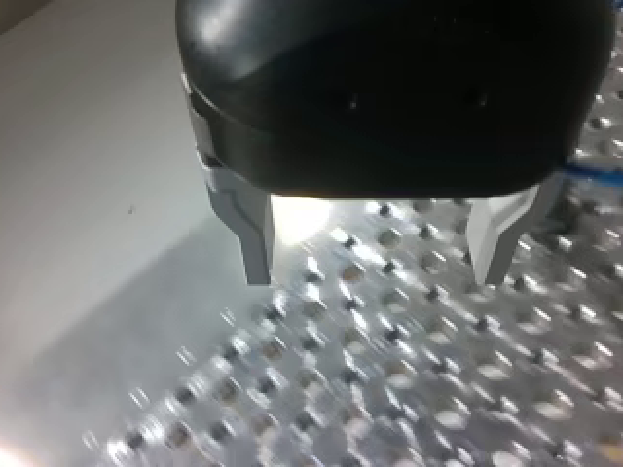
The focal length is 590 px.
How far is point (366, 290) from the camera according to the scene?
20.6 centimetres

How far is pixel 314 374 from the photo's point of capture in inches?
7.47

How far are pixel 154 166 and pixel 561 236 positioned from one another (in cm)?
18.3

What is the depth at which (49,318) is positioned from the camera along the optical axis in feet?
0.77

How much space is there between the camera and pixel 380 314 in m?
0.20

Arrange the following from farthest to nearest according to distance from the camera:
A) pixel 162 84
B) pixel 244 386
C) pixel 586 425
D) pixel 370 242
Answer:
1. pixel 162 84
2. pixel 370 242
3. pixel 244 386
4. pixel 586 425

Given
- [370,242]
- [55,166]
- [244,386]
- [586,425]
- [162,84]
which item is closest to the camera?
[586,425]

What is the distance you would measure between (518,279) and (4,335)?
195 millimetres

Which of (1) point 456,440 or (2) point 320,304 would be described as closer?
(1) point 456,440

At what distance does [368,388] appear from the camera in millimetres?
182

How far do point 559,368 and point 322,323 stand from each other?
0.08 m

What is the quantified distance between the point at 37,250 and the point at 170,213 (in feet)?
0.20

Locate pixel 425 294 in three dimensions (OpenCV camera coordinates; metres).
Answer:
(0.039, 0.021, 0.200)

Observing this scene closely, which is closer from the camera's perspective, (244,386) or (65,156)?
(244,386)

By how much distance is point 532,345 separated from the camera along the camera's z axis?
0.586 ft

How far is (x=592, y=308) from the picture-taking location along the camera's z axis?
0.596 feet

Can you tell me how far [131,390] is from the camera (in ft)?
0.67

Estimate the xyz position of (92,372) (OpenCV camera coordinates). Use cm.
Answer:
(-7.8, 4.9, 21.2)

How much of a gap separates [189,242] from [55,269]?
0.06m

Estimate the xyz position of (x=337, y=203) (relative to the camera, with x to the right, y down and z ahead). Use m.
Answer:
(0.011, -0.012, 0.237)

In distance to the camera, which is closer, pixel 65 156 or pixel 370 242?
pixel 370 242

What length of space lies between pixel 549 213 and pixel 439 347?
67 millimetres

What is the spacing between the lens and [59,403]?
0.676ft
